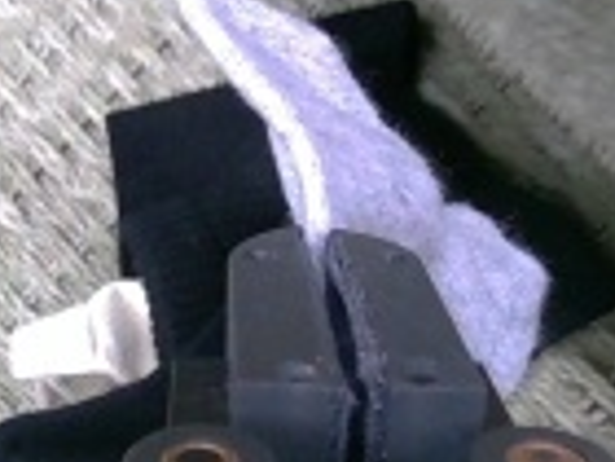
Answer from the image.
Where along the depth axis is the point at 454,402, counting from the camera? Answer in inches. 3.1
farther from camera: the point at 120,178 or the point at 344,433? point at 120,178
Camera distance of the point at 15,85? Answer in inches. 11.0
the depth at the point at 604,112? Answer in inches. 9.3
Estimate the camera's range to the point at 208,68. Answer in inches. 10.8
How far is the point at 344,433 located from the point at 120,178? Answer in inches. 7.5
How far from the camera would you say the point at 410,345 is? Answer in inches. 3.3
